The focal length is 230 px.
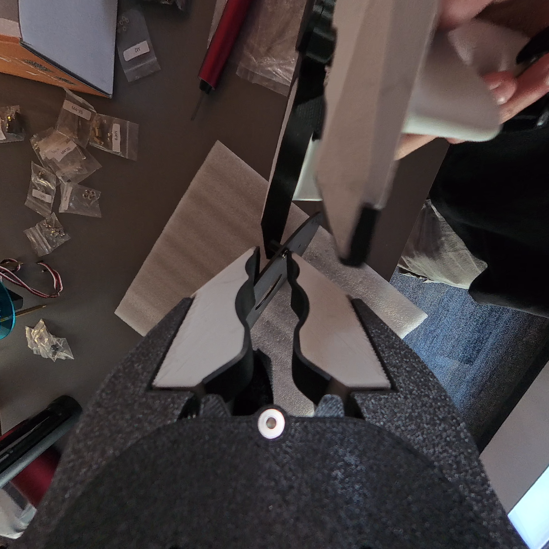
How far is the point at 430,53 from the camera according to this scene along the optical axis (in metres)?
0.068

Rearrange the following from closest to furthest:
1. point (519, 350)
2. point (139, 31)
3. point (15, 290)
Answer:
point (139, 31)
point (15, 290)
point (519, 350)

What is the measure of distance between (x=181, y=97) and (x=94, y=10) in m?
0.099

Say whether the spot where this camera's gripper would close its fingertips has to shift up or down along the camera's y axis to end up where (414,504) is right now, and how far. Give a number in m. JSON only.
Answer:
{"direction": "down", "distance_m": 0.055}

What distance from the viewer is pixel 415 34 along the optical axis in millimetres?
51

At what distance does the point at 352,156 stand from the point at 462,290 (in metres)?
1.555

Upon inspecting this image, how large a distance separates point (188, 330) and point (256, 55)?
0.933 feet

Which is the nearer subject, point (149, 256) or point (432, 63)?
point (432, 63)

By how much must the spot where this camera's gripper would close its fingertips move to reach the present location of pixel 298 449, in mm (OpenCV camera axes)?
(5, 51, -105)

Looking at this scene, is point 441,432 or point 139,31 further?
point 139,31

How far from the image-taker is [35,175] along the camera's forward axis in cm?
30.8

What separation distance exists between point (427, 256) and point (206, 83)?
0.543 meters

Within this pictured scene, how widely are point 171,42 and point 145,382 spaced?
1.100 feet

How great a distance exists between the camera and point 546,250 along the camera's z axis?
0.854ft

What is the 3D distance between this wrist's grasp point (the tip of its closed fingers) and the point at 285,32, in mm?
231

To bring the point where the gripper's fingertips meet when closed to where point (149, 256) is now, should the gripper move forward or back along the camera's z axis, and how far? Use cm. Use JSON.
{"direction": "forward", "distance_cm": 15.4}

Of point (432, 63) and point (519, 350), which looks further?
point (519, 350)

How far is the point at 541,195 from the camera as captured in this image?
0.232m

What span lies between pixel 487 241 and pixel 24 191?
66.7cm

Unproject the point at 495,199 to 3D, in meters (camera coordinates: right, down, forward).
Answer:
(0.272, -0.092, 0.283)

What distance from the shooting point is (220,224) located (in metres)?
0.279

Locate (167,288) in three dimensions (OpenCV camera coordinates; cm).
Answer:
(-14.6, 1.8, 31.3)

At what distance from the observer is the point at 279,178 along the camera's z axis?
13.4 cm

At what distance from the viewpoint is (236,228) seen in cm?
27.6

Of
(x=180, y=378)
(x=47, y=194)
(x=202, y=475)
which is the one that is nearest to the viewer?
(x=202, y=475)

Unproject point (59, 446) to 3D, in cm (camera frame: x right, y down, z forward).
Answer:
(-41.2, 33.0, 44.2)

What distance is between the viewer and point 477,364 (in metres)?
1.333
